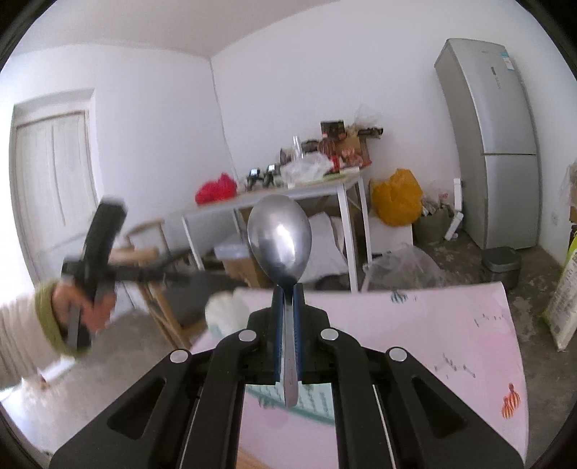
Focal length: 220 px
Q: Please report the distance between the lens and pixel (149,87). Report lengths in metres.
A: 1.52
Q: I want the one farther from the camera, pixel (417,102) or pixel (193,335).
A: pixel (417,102)
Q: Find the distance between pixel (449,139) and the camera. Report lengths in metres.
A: 1.43
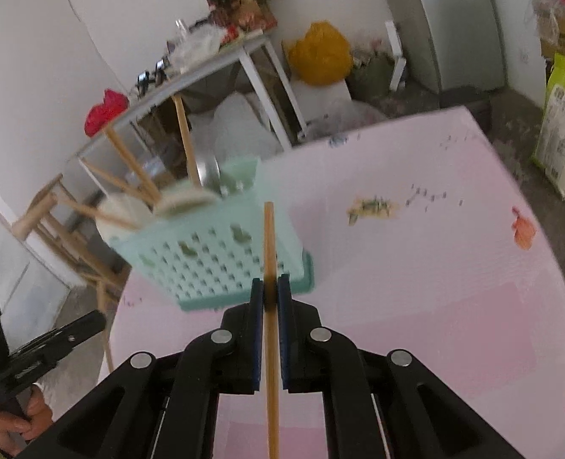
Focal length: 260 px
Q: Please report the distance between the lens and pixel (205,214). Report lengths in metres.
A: 0.20
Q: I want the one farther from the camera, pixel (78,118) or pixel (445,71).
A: pixel (78,118)
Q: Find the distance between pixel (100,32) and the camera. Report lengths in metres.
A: 1.49
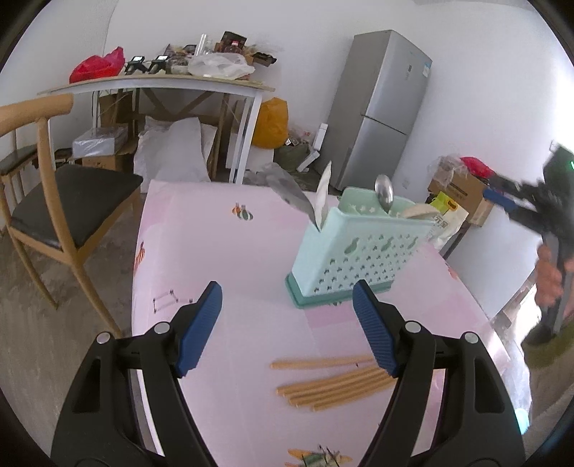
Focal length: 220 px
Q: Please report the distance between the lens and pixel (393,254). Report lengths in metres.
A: 0.26
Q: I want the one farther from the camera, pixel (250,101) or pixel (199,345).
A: pixel (250,101)
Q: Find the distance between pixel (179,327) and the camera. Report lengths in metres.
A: 0.07
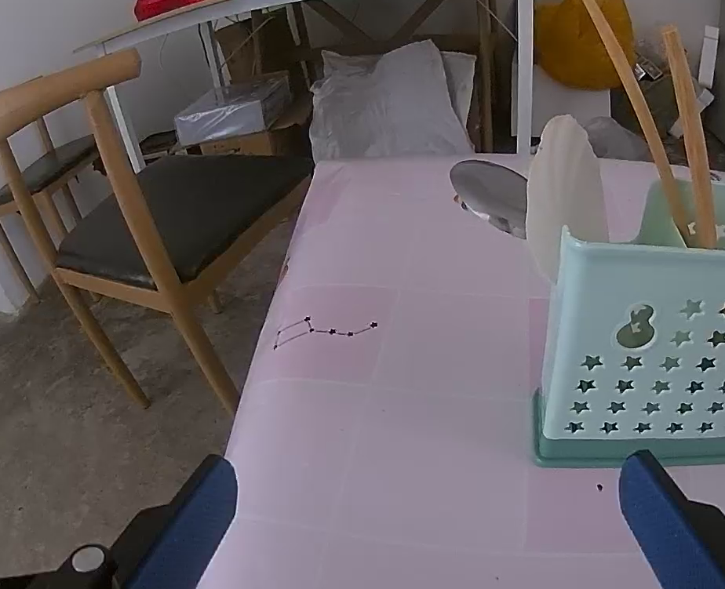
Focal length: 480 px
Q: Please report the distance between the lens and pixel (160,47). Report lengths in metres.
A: 1.79
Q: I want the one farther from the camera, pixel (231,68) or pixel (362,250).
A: pixel (231,68)
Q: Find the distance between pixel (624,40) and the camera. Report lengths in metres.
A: 1.42
